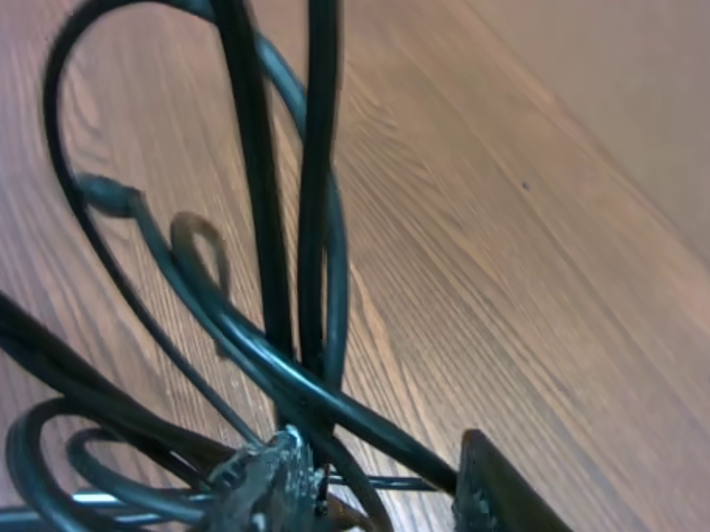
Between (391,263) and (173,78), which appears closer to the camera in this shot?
(391,263)

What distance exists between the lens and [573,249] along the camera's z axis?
0.49m

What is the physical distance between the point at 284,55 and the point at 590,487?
0.54m

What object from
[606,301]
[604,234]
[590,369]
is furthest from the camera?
[604,234]

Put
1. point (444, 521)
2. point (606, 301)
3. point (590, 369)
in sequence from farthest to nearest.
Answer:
point (606, 301)
point (590, 369)
point (444, 521)

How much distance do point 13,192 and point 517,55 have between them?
24.55 inches

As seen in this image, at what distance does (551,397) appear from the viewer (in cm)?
38.6

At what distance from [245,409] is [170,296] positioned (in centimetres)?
10.5

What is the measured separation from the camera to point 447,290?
0.43 metres

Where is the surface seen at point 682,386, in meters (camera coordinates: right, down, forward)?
(0.283, 0.104, 0.413)

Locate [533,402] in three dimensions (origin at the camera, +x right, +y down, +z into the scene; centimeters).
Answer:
(13.8, 10.5, 38.0)

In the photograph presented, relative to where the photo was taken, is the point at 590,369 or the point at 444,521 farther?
the point at 590,369

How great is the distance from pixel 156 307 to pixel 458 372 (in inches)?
9.04

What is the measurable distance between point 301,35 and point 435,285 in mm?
384

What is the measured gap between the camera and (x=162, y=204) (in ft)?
1.43

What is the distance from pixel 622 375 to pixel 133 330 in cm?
38.5

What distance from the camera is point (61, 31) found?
53.1cm

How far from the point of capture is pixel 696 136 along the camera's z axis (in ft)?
1.64

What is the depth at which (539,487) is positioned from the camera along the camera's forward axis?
0.34 metres

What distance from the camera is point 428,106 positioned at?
0.59 meters

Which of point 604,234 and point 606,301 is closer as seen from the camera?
point 606,301

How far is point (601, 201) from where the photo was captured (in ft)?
1.78

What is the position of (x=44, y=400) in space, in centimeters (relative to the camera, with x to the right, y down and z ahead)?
(-19.3, 8.4, 32.8)
